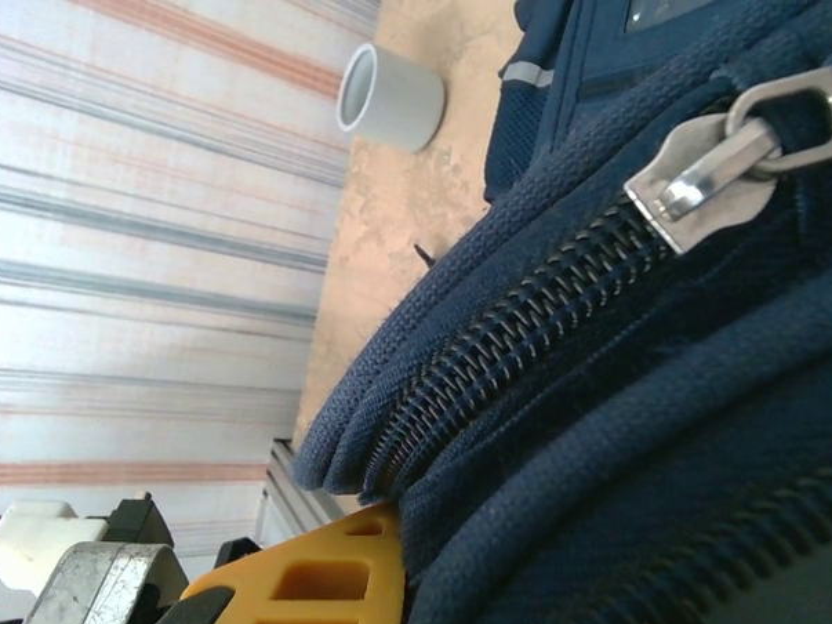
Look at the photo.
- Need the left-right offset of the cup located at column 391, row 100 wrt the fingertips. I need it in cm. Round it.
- 4 centimeters left to line up with the cup located at column 391, row 100.
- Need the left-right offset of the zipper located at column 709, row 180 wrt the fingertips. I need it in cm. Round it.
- 3 centimeters right to line up with the zipper located at column 709, row 180.
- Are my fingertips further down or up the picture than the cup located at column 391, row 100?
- The fingertips are further down in the picture.
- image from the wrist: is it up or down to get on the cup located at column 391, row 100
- Shift up.
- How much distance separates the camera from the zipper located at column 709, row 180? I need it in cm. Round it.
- Close to 6 centimeters.
